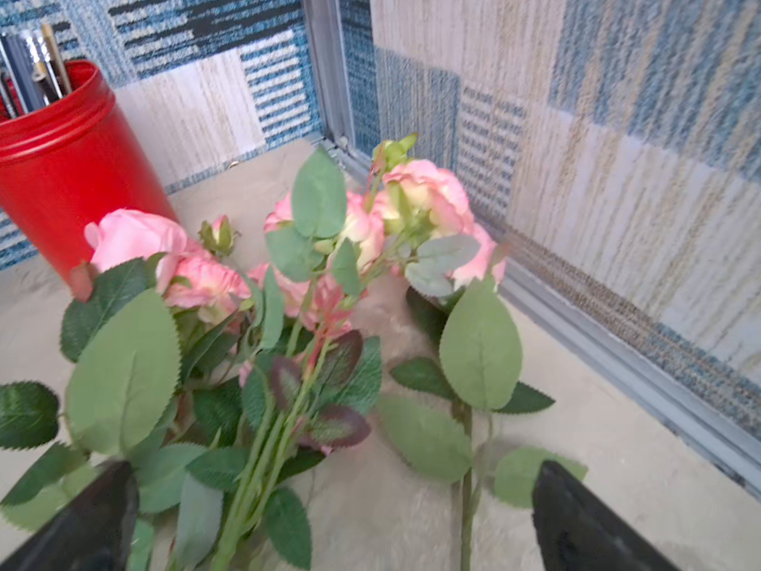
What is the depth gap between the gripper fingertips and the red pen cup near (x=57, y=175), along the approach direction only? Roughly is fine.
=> About 20 cm.
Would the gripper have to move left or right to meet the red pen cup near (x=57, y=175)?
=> Left.
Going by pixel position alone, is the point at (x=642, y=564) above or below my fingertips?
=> Below.
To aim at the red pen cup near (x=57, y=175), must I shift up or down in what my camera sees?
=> Up.
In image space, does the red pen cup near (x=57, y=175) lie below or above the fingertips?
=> Above.
